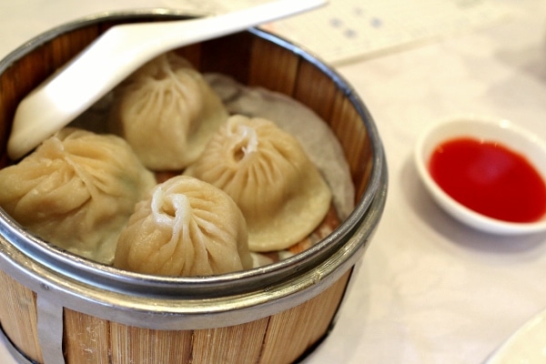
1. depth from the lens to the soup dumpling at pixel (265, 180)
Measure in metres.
Roughly 0.314 m.
